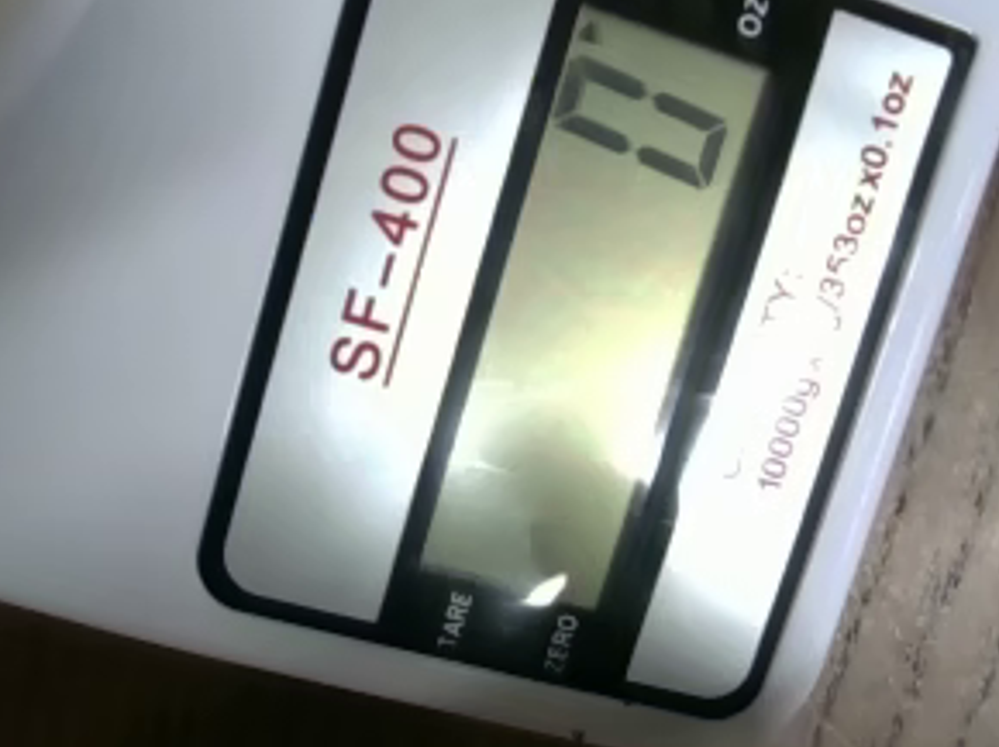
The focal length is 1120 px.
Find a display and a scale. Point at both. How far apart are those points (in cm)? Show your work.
Display: pixel (652, 111), depth ~ 10.0 cm
Scale: pixel (363, 373), depth ~ 9.9 cm
Difference across the image ~ 3.5 cm
Depth difference = 10.0 - 9.9 = 0.1 cm
Total distance = sqrt(difference across the image**2 + depth difference**2) = sqrt(3.5**2 + 0.1**2) = 3.5 cm
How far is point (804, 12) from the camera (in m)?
0.100
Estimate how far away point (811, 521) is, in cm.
10.8
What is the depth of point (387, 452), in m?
0.101
